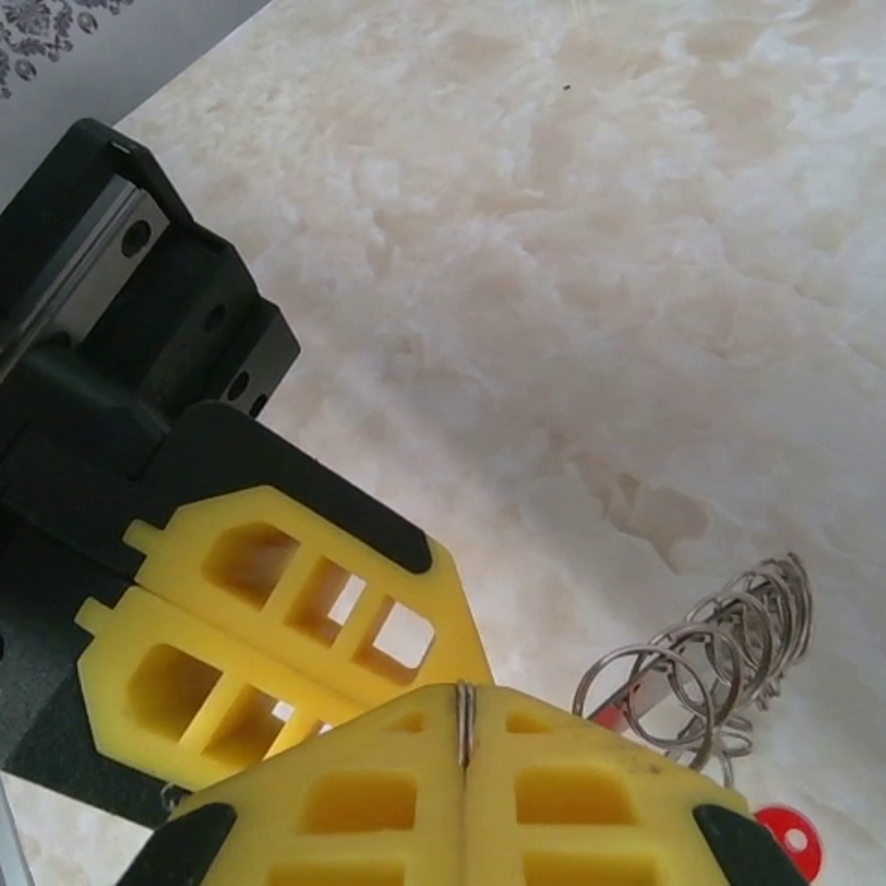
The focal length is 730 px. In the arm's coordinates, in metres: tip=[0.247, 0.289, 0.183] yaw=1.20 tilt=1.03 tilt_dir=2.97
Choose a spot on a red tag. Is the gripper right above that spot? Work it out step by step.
Red tag: at (805, 840)
Where the gripper would land: (631, 820)
Offset right in the picture ≈ 0.051 m
Offset up in the picture ≈ -0.008 m
Picture right, in the arm's axes = (cos(yaw), sin(yaw)) = (cos(1.20), sin(1.20)) = (0.362, 0.932)
Picture up, in the arm's axes = (-sin(yaw), cos(yaw)) = (-0.932, 0.362)
Move = offset right × picture right + offset up × picture up = 0.051 × (0.362, 0.932) + (-0.008) × (-0.932, 0.362) = (0.026, 0.045) m
New position = tip + move = (0.247, 0.289) + (0.026, 0.045) = (0.273, 0.334) m
Length of the move = √(0.026² + 0.045²) = 0.052 m
Lined up (within 0.02 m)? 0.052 ≥ 0.02, so no
